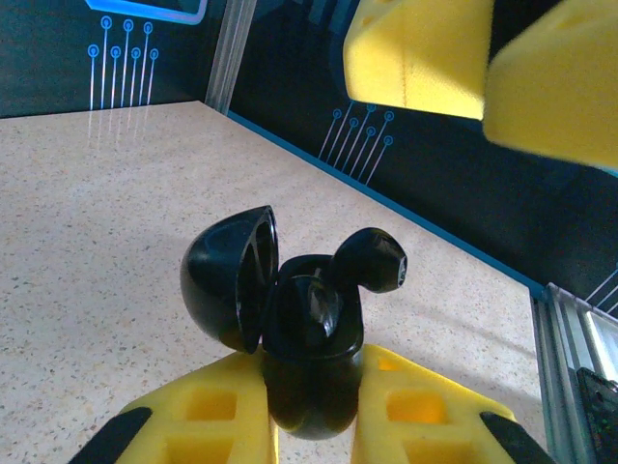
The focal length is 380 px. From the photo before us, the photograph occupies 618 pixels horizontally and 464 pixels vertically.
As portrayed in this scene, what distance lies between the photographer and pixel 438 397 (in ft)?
0.21

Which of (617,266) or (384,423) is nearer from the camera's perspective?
(384,423)

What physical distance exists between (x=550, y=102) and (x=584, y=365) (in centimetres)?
55.6

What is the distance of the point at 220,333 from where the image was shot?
0.221ft

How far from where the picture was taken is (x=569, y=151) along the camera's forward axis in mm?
64

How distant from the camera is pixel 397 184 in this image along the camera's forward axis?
70.4 cm

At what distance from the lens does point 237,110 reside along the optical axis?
2.643 ft

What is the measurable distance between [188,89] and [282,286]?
0.75m

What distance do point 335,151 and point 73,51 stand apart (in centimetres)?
44.7

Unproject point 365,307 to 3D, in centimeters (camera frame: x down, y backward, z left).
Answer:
(8.5, -41.7, -6.3)

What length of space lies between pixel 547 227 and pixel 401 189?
25.0 cm

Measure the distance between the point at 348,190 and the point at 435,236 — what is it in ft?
0.55

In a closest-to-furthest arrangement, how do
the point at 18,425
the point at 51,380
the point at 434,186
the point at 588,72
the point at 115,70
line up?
the point at 588,72 < the point at 18,425 < the point at 51,380 < the point at 115,70 < the point at 434,186

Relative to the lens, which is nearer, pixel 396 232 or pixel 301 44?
pixel 396 232

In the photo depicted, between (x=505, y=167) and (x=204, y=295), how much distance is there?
657 millimetres

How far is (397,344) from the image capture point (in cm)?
38.7

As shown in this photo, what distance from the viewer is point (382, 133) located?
68.5 cm

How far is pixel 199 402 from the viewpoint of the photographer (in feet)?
0.22

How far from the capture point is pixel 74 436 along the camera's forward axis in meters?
0.22

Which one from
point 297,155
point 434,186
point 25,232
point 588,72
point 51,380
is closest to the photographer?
point 588,72

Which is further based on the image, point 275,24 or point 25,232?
point 275,24

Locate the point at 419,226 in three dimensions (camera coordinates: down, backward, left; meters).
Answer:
(-0.008, -0.647, -0.190)

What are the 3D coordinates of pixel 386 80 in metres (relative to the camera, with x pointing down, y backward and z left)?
(-0.044, -0.108, -0.022)
